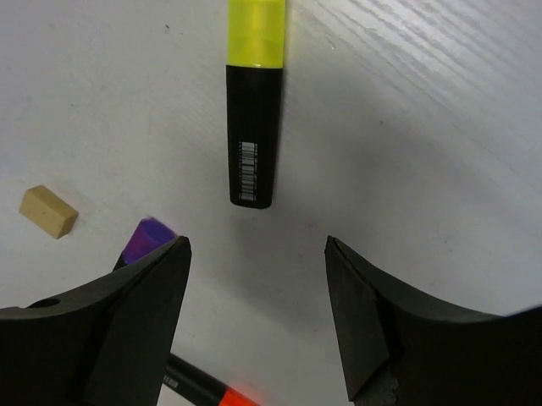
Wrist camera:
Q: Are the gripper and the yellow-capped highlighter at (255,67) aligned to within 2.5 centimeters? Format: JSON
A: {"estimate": false}
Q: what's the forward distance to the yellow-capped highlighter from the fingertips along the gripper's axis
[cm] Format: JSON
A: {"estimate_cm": 6.2}
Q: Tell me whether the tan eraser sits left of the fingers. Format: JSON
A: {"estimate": true}
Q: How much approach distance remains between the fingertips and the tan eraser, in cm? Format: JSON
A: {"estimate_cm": 5.7}
